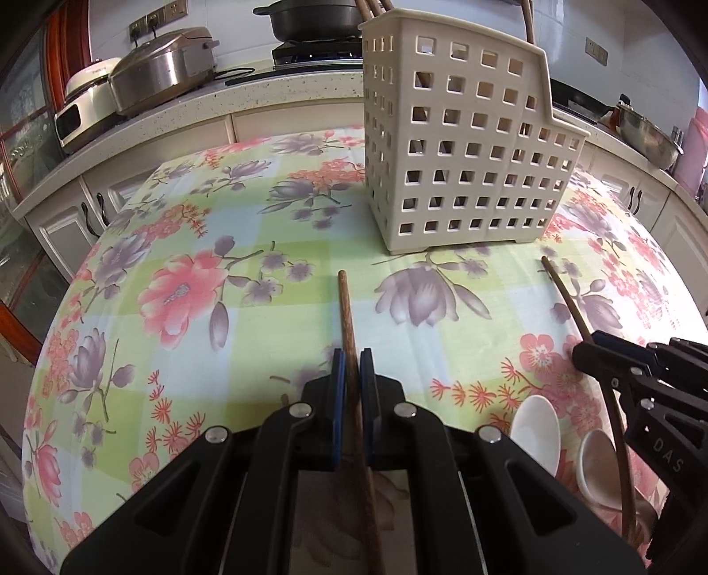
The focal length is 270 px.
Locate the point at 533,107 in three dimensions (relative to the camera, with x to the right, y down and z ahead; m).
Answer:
(0.101, -0.103, 0.101)

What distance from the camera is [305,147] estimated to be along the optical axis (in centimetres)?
32.1

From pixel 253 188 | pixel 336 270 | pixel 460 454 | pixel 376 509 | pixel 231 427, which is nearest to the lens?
pixel 460 454

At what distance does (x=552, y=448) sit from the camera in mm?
83

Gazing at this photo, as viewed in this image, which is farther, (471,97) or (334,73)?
(334,73)

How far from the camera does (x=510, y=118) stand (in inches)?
4.24

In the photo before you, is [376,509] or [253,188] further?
[253,188]

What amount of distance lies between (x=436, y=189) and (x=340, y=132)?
287 millimetres

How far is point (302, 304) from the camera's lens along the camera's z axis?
15.8 cm

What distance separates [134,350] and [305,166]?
24.6 cm

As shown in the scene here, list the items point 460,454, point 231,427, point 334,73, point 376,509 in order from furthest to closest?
point 334,73
point 231,427
point 376,509
point 460,454

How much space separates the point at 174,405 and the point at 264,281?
97 millimetres

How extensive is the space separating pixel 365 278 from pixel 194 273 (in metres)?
0.12

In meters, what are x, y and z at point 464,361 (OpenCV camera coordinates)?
(0.059, 0.037, 0.132)

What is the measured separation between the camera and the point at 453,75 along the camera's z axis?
90 mm

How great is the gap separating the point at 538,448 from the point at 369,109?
21.5 centimetres

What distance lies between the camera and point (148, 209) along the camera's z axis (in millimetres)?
250

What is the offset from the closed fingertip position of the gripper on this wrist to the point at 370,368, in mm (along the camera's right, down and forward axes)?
(7, -5, -29)

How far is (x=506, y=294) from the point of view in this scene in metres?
0.16

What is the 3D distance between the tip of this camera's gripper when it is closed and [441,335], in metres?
0.05

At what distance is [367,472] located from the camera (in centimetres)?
9.8

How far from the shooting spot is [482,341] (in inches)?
5.47

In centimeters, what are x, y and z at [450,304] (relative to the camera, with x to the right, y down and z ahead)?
(5.8, 0.8, 15.6)

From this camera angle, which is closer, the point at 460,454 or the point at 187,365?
the point at 460,454

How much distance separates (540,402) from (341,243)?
157 mm

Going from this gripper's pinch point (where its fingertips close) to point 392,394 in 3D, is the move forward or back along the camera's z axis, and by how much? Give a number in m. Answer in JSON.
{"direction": "back", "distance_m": 0.046}

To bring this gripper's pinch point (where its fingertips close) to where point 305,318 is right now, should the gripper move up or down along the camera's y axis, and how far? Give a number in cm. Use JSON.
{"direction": "up", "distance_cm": 1.9}
